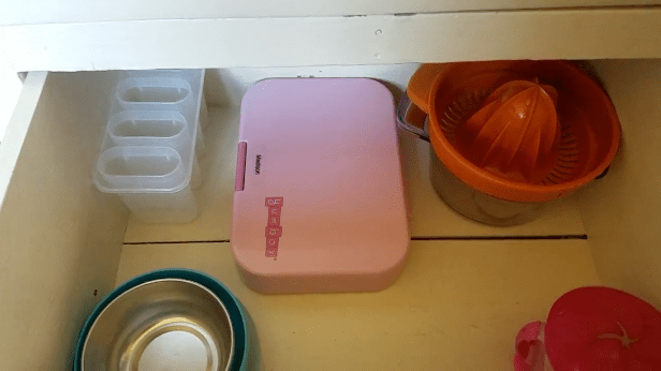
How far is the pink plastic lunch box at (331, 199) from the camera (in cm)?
58.0
